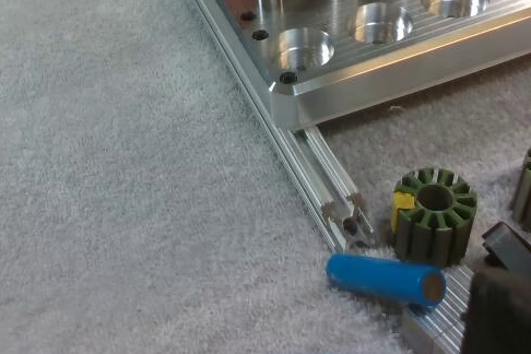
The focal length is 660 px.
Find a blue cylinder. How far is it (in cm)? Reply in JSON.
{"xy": [408, 283], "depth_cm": 29.7}
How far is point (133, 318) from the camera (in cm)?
34.6
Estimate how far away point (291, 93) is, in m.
0.374
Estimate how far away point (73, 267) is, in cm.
37.4
